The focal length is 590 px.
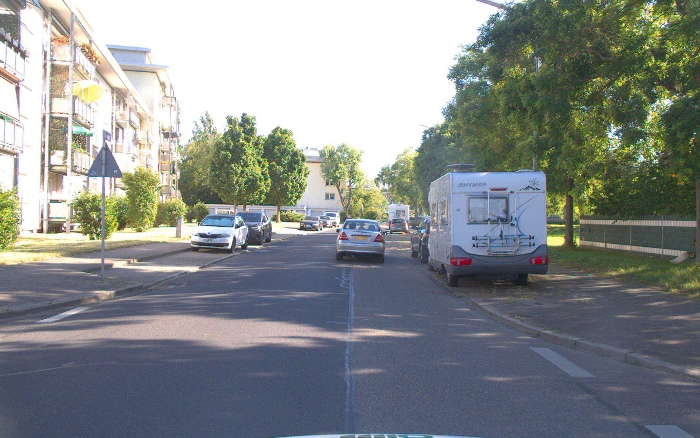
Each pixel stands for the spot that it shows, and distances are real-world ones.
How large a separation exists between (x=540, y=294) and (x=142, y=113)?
204 feet

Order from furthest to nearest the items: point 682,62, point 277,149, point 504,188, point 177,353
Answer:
point 277,149 > point 682,62 > point 504,188 > point 177,353

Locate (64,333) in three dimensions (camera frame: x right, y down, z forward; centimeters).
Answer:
(-374, 145, 756)

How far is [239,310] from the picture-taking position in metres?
9.28

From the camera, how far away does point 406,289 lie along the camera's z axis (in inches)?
525

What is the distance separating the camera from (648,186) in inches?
902

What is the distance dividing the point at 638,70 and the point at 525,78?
9.72 ft

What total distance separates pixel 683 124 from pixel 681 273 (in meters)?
3.20

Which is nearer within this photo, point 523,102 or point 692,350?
point 692,350

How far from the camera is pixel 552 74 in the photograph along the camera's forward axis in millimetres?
14438

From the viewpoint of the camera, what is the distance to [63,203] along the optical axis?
3262 centimetres

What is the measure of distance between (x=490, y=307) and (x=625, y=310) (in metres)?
2.22

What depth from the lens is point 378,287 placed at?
13277mm

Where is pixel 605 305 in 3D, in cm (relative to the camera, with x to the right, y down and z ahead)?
(431, 147, 1016)

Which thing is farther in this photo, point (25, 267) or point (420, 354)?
point (25, 267)

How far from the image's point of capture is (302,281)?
13372mm

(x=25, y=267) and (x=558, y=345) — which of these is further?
(x=25, y=267)

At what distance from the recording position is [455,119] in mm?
26698

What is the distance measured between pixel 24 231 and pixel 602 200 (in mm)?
23792

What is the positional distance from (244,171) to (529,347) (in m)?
46.0

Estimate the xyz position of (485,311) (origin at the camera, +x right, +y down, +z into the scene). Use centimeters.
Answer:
(234, 166, 1065)

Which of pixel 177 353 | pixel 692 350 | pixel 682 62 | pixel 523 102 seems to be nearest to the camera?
pixel 177 353

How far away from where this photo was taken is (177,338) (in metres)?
7.18
